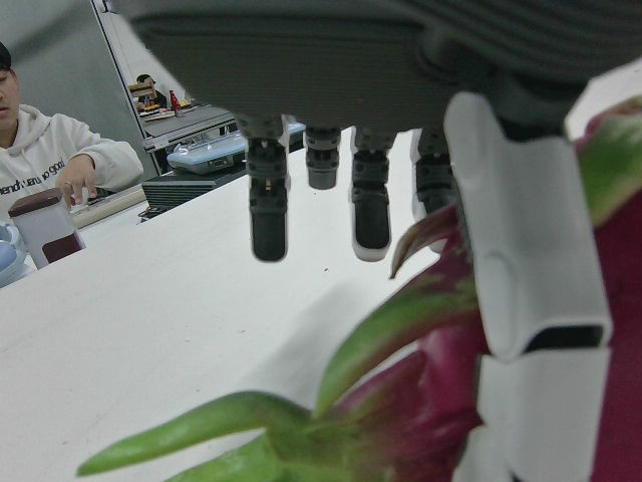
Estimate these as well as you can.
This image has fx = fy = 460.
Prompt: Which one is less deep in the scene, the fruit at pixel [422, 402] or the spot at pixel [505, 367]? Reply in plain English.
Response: It looks like the spot at pixel [505, 367] is nearer.

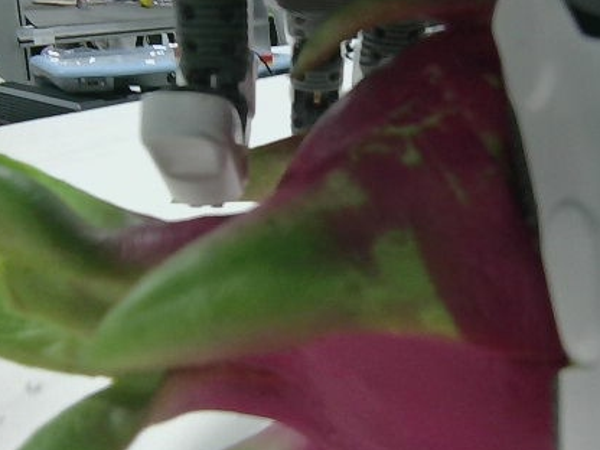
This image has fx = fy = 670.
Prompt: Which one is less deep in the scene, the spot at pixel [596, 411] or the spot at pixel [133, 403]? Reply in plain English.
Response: It looks like the spot at pixel [596, 411] is nearer.

